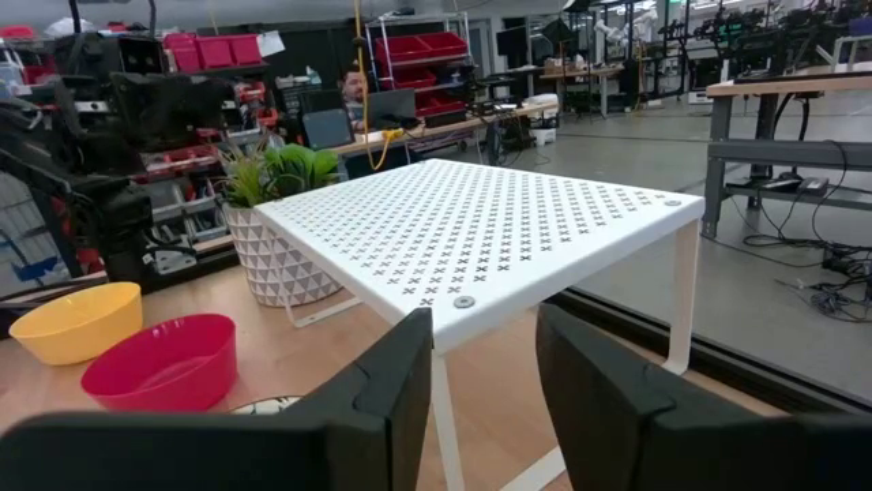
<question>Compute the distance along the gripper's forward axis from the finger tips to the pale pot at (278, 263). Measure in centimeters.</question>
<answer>Something like 36.1 cm.</answer>
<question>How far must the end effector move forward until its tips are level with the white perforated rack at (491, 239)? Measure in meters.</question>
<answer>I'd say 0.151 m.</answer>
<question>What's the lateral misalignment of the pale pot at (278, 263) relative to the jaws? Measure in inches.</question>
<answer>My estimate is 7.5 in left.</answer>
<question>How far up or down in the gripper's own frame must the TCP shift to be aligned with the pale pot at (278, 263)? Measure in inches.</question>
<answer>The up/down offset of the pale pot at (278, 263) from the tool axis, in the gripper's frame, is 5.3 in down.</answer>
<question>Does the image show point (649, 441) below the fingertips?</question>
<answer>Yes.</answer>
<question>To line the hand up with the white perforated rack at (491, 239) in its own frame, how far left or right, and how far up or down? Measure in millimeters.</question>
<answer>Move the gripper 20 mm right and 31 mm down.</answer>
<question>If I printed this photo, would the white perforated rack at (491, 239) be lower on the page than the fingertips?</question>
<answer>No.</answer>
